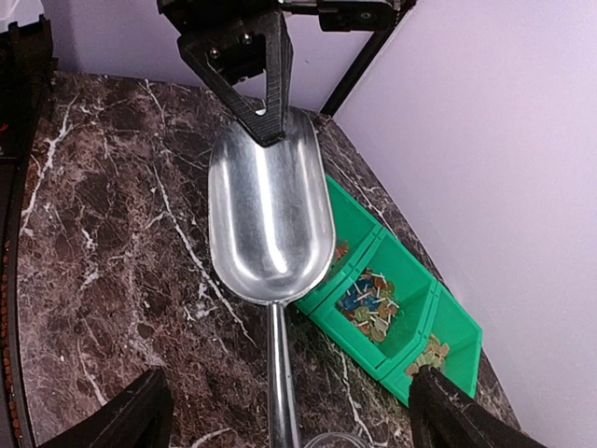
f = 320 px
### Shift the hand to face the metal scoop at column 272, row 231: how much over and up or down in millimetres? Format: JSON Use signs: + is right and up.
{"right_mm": -9, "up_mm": 16}

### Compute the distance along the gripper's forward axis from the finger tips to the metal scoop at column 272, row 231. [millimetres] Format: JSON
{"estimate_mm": 80}

